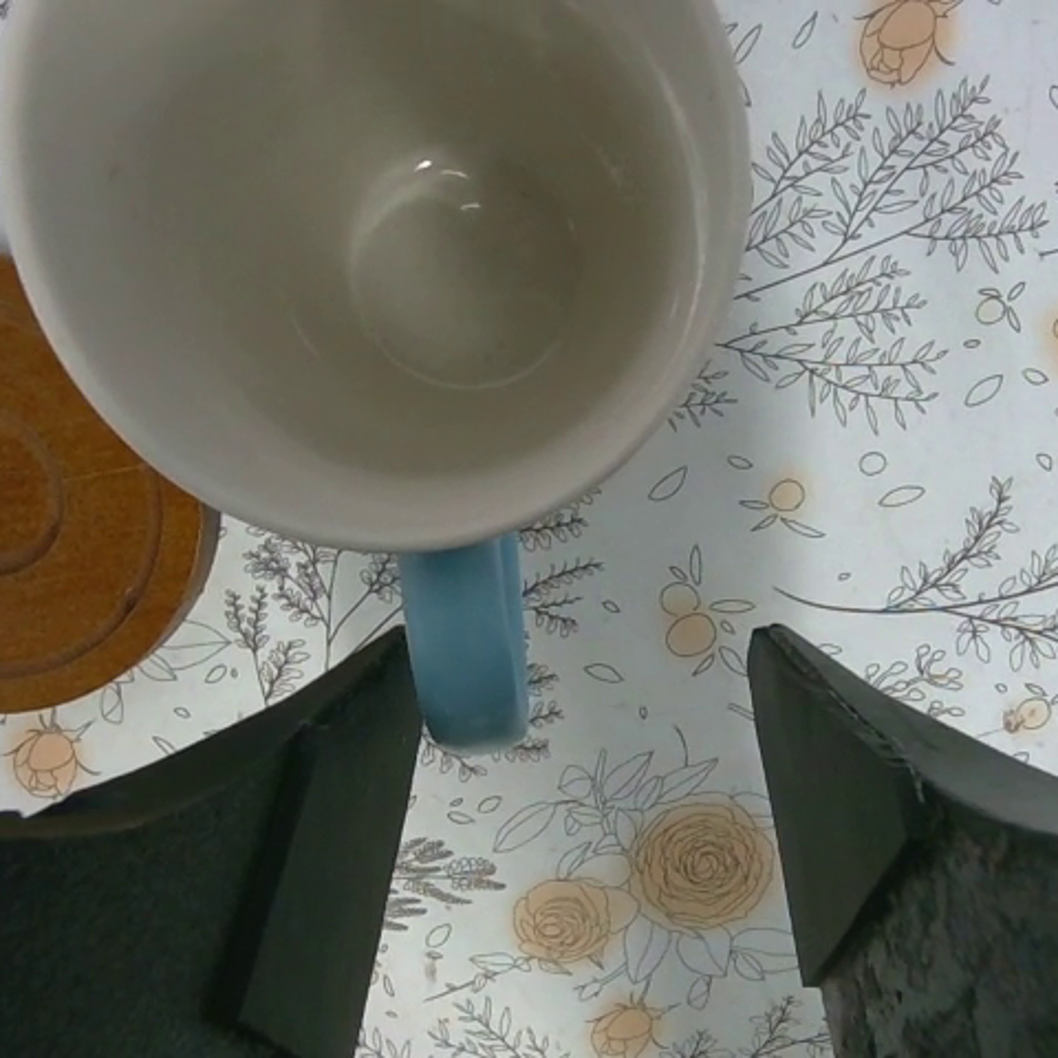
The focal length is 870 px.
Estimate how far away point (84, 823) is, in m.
0.065
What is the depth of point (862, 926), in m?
0.091
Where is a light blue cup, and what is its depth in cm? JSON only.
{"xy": [386, 265], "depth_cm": 19.1}
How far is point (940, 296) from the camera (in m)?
0.205
